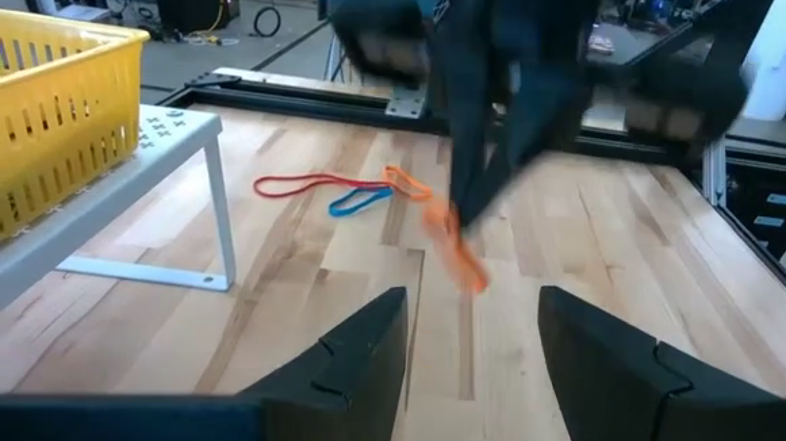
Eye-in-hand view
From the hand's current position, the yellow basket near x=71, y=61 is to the left.
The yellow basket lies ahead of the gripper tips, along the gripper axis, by 0.08 m.
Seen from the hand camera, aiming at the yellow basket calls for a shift up.
